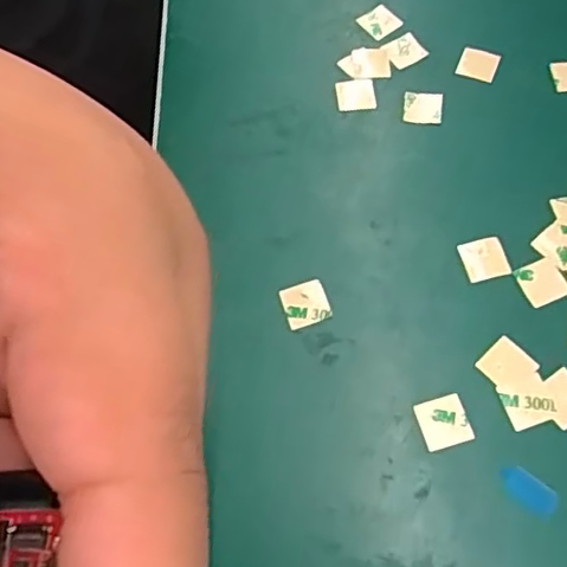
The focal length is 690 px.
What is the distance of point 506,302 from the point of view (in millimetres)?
236

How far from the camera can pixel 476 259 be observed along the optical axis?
241 millimetres

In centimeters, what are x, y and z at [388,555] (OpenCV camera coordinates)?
(3.1, 8.0, 20.5)

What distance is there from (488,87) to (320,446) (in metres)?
0.161

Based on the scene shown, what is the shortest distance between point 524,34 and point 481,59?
0.025 metres

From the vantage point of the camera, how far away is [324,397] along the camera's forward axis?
0.743ft

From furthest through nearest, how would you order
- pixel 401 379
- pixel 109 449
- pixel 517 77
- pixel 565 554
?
pixel 517 77, pixel 401 379, pixel 565 554, pixel 109 449

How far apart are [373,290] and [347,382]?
3.4 centimetres

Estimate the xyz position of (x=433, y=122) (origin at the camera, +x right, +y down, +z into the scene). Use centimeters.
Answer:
(6.0, -6.4, 26.9)

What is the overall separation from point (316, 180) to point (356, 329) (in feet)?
0.204

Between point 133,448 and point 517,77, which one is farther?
point 517,77

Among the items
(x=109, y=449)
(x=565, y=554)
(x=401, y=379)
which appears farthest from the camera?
(x=401, y=379)

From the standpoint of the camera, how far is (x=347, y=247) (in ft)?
0.812

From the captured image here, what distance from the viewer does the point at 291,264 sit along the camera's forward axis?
24.7 cm

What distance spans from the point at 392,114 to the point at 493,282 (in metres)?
0.081

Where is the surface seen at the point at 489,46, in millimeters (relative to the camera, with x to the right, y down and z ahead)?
(87, -100, 283)

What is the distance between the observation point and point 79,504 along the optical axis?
0.086 m

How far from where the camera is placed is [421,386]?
0.225 m

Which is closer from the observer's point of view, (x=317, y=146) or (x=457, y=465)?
(x=457, y=465)

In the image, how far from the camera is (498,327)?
23.1 cm

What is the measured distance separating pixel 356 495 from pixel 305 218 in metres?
0.099

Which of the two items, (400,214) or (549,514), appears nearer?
(549,514)

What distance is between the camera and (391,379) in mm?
227
